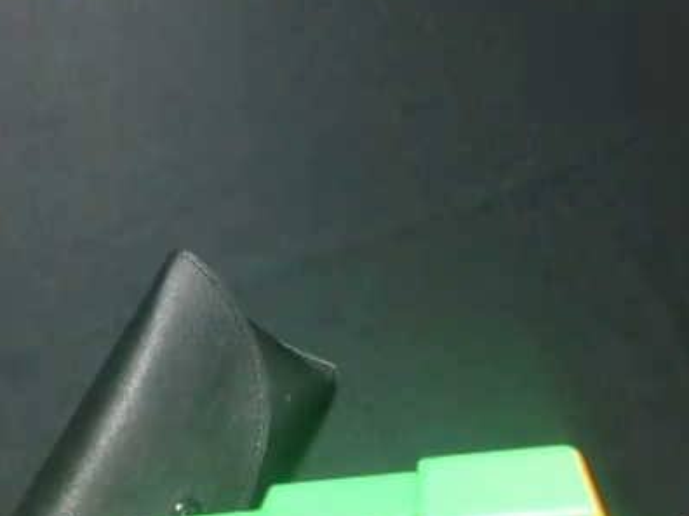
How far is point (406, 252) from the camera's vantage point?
407mm

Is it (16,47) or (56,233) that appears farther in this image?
(16,47)

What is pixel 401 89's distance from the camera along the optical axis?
452 mm

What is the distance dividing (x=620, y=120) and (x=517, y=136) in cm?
4.6

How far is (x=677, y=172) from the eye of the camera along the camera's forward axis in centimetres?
44.4

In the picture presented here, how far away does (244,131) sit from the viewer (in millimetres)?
430

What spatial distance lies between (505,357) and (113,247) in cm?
15.0

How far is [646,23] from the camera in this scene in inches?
19.27

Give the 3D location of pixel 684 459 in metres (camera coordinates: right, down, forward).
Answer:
(0.119, 0.071, 0.374)

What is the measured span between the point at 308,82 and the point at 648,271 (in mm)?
157

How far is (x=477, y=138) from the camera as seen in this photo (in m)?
0.443

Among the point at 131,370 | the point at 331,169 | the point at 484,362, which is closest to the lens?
the point at 131,370

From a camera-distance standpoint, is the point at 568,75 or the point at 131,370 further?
the point at 568,75

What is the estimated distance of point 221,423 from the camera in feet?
1.084

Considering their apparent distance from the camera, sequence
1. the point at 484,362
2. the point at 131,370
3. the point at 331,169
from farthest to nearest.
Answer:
the point at 331,169 > the point at 484,362 > the point at 131,370

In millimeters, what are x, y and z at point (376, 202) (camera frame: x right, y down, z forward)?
(13, -22, 419)

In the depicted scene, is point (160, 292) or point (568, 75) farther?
point (568, 75)

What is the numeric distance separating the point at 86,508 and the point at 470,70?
256 mm

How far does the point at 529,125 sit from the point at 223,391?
19.0 cm

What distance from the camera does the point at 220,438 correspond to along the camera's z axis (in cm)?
32.8

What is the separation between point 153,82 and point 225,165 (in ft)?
0.167

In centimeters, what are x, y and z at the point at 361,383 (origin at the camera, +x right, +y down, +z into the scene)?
(0.6, 4.5, 37.5)

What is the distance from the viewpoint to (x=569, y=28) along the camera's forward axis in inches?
18.99
